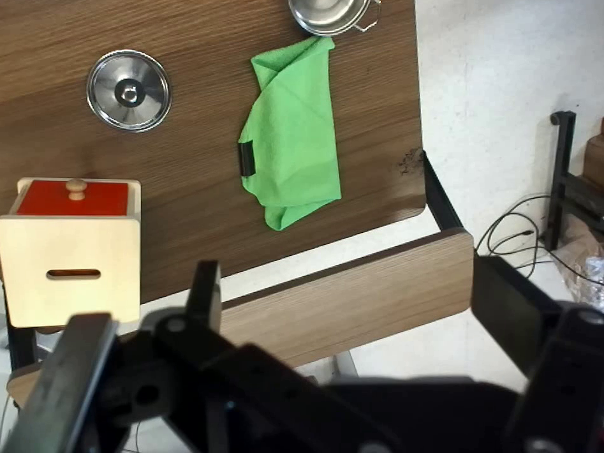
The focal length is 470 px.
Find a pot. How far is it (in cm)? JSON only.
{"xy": [330, 22], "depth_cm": 55.9}
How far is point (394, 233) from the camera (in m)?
1.507
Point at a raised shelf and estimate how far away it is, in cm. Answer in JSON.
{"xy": [346, 299], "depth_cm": 61.1}
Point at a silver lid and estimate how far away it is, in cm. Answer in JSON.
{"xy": [129, 92], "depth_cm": 56.5}
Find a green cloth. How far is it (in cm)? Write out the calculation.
Position in the image: (298, 134)
Edge pixels: (284, 47), (291, 224)
Apparent size = √((291 − 284)² + (224 − 47)²) = 177 px
True size ≈ 23.3 cm
Depth = focal length × true size / apparent size = 470 × 23.3 / 177 = 61.9 cm
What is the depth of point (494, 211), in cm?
162.3
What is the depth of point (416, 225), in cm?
150.7
